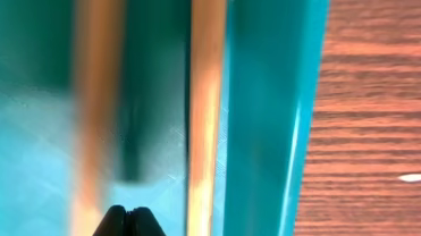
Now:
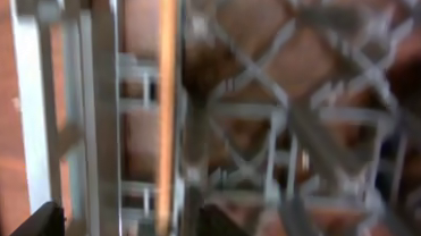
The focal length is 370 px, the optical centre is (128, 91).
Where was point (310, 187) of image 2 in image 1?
out of view
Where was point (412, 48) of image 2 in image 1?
out of view
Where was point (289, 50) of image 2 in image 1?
out of view
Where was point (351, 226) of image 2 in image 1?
out of view
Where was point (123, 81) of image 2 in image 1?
out of view
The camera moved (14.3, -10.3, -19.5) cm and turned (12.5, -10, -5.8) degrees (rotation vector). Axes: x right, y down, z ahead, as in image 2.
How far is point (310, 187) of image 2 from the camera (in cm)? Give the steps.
In image 1: out of view, so can't triangulate
Depth ≈ 20.8 cm
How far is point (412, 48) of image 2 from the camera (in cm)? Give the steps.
In image 1: out of view, so can't triangulate
Depth ≈ 18.5 cm
